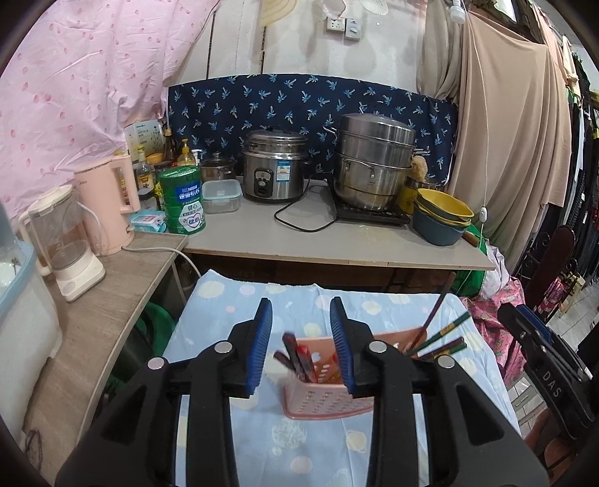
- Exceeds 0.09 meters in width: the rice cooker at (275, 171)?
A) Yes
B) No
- A
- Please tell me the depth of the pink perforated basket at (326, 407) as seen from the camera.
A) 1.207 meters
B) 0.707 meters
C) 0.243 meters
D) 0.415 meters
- C
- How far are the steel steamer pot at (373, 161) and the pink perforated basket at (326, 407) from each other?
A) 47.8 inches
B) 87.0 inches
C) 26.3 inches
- C
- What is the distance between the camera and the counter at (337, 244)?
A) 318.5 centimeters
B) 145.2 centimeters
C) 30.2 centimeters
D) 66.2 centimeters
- D
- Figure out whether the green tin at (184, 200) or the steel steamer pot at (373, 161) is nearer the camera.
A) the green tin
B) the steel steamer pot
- A
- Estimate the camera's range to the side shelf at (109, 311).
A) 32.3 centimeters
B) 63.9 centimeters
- A
